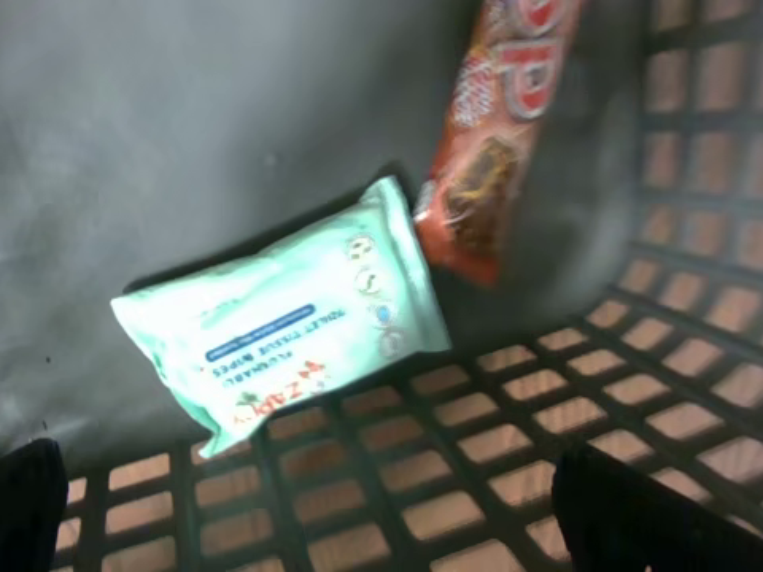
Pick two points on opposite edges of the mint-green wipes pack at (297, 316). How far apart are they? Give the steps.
Real span: about 12.1 cm
Edge pixels: (161, 378), (424, 260)
Span in the image = sqrt((424 - 161)^2 + (378 - 260)^2) = 288 px
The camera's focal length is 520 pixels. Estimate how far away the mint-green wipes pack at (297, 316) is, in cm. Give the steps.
Depth = focal length * real span / span in the image = 520 * 12.1 / 288 = 21.8 cm
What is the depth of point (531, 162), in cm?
25.2
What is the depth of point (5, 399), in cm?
22.1
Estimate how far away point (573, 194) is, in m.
0.262
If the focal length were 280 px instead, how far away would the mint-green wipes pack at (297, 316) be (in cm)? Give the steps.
Depth = focal length * real span / span in the image = 280 * 12.1 / 288 = 11.8 cm
